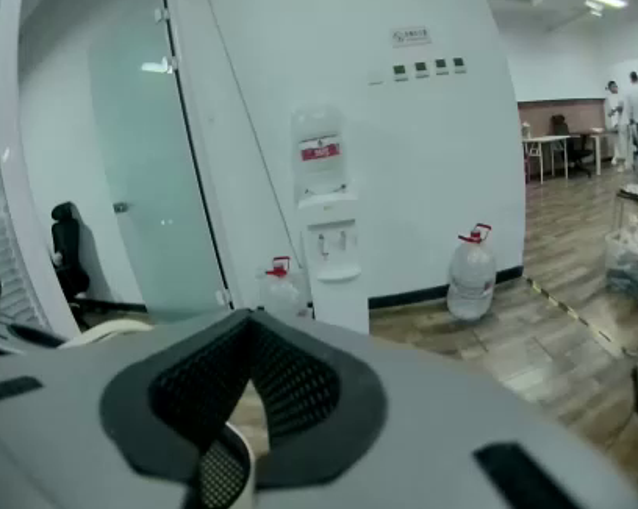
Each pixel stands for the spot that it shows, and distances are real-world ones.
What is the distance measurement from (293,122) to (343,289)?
874 millimetres

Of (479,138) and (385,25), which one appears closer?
(385,25)

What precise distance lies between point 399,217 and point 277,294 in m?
0.811

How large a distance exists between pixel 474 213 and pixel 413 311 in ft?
2.282

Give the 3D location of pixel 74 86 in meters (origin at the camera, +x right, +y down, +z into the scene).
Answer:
(-1.862, -1.224, 0.889)

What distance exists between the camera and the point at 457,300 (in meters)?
1.379

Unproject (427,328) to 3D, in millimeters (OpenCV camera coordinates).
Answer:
(623, 434, 1374)

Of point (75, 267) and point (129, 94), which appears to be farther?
point (75, 267)

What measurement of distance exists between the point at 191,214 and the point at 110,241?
3.475 ft

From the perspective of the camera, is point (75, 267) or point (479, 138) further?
point (75, 267)

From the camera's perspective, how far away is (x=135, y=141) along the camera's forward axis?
3.222 feet

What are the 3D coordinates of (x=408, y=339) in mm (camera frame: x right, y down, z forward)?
(497, 473, 1328)

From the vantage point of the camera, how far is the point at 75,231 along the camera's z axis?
55.25 inches

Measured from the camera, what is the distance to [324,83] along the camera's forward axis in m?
1.077

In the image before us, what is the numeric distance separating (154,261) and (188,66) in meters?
1.227

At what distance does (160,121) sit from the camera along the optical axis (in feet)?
2.997

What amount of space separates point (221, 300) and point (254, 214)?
0.549 m

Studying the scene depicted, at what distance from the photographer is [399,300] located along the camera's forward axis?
159.9 centimetres

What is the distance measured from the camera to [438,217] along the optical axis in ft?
4.533

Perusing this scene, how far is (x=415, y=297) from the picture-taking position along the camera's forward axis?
158.8 centimetres

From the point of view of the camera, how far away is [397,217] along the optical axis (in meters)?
1.384
